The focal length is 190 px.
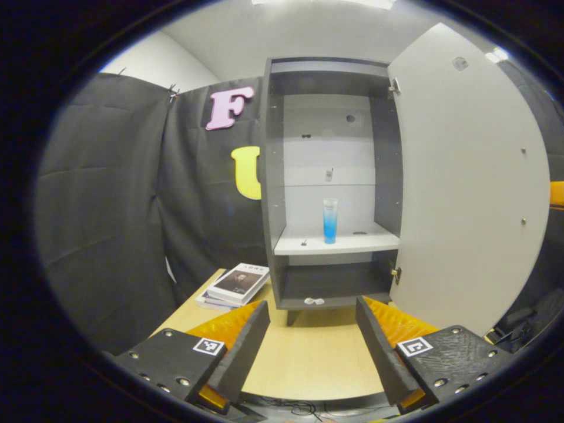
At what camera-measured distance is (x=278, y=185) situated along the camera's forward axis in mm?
610

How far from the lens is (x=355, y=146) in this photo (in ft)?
2.287

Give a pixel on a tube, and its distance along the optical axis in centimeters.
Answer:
(329, 220), 50.2 centimeters

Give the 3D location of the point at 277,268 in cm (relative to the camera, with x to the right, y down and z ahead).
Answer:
(-1.8, 18.0, 50.5)

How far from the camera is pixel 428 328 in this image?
6.5 cm

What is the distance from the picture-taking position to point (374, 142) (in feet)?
2.173

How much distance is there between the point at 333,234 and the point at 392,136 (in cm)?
40.7

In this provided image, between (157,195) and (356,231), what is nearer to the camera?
(356,231)

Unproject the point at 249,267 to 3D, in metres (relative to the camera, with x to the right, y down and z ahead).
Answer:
(-0.160, 0.301, 0.853)

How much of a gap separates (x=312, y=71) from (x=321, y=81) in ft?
0.362

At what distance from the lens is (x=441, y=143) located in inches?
9.47

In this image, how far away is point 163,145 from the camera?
38.44 inches

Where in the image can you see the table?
(313, 364)

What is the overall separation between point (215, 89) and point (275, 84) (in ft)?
2.712

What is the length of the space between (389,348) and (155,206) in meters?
1.241

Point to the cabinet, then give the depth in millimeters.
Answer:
(328, 182), 734 millimeters

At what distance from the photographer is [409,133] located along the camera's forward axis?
1.162 ft

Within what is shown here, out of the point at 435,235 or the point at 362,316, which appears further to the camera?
the point at 435,235

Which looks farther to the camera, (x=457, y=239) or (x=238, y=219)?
(x=238, y=219)

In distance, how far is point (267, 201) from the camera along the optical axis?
0.449 meters
